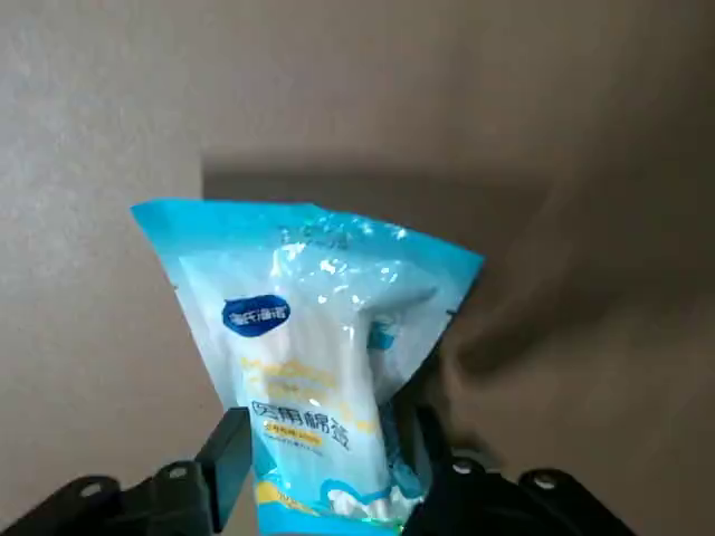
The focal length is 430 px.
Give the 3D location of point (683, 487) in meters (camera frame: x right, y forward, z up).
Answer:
(0.154, 0.205, -0.104)

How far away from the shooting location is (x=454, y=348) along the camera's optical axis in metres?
0.162

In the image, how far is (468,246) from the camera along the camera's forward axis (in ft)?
0.456

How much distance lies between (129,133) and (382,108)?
0.072 m

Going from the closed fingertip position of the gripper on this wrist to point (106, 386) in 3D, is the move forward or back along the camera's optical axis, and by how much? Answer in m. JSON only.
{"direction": "forward", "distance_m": 0.020}

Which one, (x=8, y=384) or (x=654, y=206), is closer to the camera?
(x=654, y=206)

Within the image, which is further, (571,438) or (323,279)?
(571,438)

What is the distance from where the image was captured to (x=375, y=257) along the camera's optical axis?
0.377ft

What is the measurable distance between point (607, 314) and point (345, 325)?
0.096 metres

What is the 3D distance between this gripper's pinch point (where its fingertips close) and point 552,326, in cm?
8.6

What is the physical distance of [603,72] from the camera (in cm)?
11.1

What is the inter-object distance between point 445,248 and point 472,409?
0.096 metres

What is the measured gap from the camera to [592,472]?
7.89 inches

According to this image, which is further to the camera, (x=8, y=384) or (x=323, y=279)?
(x=8, y=384)

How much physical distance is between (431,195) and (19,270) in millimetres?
140

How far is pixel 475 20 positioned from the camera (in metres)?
0.106

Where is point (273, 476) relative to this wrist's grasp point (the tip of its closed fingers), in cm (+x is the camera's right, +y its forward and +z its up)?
(-2.6, 1.9, -2.9)

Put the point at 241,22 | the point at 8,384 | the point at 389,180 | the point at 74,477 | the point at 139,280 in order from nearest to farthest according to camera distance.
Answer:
1. the point at 241,22
2. the point at 389,180
3. the point at 139,280
4. the point at 8,384
5. the point at 74,477

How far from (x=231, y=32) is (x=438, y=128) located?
0.193ft

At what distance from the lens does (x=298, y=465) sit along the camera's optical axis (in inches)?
6.41

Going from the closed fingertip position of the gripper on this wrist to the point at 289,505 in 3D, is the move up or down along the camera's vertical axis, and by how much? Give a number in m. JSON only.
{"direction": "down", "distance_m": 0.044}

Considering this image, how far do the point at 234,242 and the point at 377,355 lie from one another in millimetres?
55

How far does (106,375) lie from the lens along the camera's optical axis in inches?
6.77

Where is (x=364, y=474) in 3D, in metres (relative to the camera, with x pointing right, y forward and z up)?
(0.002, 0.151, -0.071)

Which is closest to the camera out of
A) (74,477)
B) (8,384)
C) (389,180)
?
(389,180)

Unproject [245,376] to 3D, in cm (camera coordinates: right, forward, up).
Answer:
(-3.9, 14.7, -3.6)

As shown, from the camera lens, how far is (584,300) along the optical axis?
0.150 m
